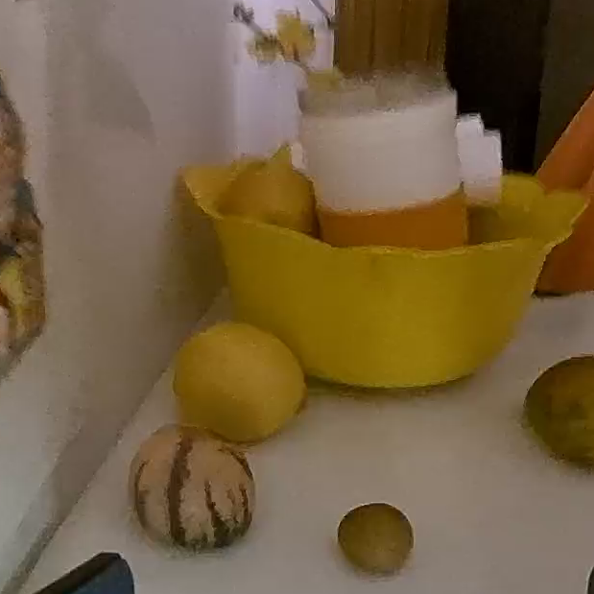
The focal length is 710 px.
To grasp the small round olive-brown fruit at 372,534, what opening width is needed (m)? No need to be exact. Digits only.
0.03
Give me the range from the camera to the large yellow-green fruit at 239,383. Report lengths in m. No need to be exact. Digits only.
0.32
What's the length of the vector from the large yellow-green fruit at 239,383 to the small round olive-brown fruit at 372,534 (m)? No need to be exact. Digits only.
0.10
Is the yellow plastic bowl at 383,318 or the small round olive-brown fruit at 372,534 the nearer one?
small round olive-brown fruit
